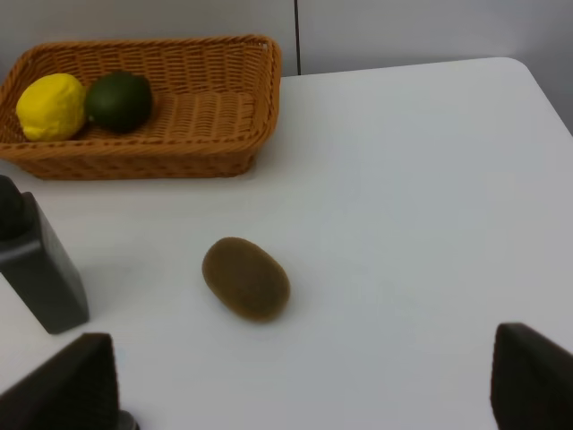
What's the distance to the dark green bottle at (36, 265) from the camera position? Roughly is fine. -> roughly 15 inches
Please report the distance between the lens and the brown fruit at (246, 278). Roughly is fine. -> roughly 17 inches
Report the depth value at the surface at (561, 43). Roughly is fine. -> roughly 28 inches
